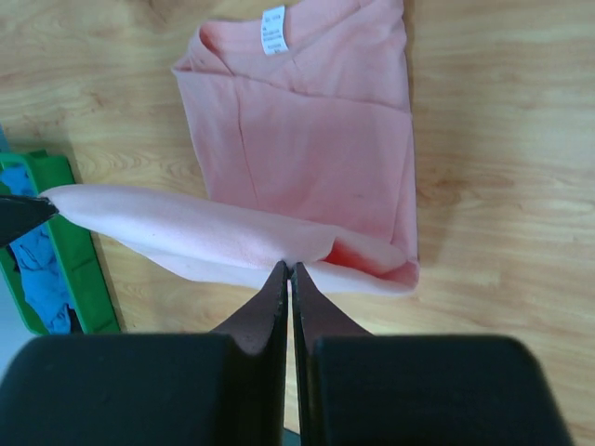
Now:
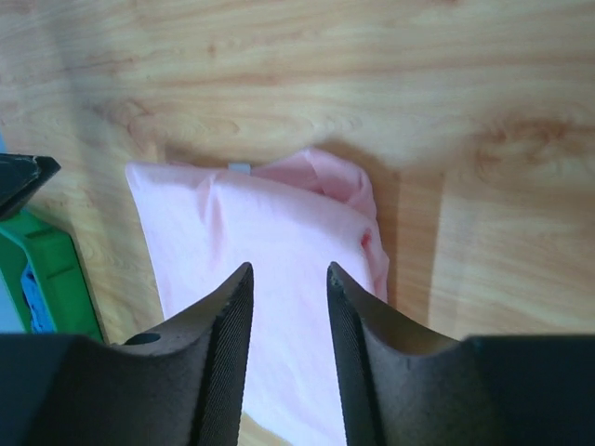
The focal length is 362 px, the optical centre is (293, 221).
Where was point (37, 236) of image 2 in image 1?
[33, 155]
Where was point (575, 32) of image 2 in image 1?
out of view
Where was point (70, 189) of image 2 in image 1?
[70, 99]
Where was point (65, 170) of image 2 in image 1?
[66, 78]
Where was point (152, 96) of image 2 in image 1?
out of view
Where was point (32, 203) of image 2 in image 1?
[16, 137]
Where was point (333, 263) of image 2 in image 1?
moved
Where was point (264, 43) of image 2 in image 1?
out of view
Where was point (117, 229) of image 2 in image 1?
[128, 123]
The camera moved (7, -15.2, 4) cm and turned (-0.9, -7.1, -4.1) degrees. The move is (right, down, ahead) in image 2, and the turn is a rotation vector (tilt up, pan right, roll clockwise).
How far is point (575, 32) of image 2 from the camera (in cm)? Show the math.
Same point in image 1: out of view, so can't triangulate
Depth ≈ 12.4 cm
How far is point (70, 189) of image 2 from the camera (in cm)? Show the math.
Same point in image 1: (70, 99)
Lens distortion: small
Corrected for the turn = (70, 99) rotated by (0.9, 7.1, 4.1) degrees = (135, 87)
Parallax in y = 87 − 189 = -102 px
Pixels from centre = 87 − 221 = -134 px
Depth = (focal length × move down − pixels from centre × move ahead) ÷ parallax = (362 × (-15.2) − (-134) × 4) ÷ (-102) = (-5502.4 − (-536)) ÷ (-102) = -4966.4 ÷ (-102) = 48.7 cm
